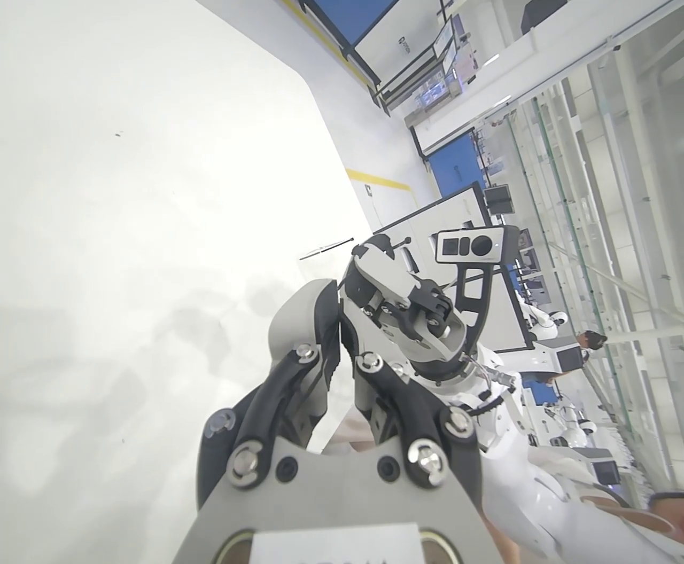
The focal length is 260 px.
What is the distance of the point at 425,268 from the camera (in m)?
1.031

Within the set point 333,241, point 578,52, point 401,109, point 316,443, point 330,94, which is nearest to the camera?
point 316,443

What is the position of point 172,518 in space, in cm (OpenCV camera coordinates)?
(-11.5, 15.2, 16.1)

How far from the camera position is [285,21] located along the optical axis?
61.94 inches

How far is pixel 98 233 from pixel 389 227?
3.280 ft

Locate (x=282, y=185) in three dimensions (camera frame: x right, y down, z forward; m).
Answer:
(-0.081, -0.164, 0.348)

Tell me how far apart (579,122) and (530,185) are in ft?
2.910

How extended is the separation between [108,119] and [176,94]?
0.295ft

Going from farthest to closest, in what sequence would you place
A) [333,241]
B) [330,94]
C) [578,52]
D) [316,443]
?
1. [578,52]
2. [330,94]
3. [333,241]
4. [316,443]

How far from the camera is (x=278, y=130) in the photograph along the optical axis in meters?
0.374

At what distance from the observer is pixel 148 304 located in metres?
0.187

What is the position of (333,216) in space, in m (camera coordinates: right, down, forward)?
(-0.009, -0.149, 0.433)

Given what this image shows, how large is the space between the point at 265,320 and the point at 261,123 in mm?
292

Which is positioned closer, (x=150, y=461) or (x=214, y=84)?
(x=150, y=461)

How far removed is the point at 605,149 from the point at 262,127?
488.6cm

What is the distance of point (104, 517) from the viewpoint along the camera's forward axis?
0.448 ft

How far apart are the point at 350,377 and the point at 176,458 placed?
0.717 feet

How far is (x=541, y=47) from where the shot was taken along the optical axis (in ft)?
8.091

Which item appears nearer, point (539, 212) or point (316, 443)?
point (316, 443)

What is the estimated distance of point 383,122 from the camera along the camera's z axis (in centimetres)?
277.5

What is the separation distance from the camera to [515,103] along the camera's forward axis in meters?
2.888

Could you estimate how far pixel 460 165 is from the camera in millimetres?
3665

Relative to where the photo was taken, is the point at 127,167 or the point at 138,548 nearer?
the point at 138,548
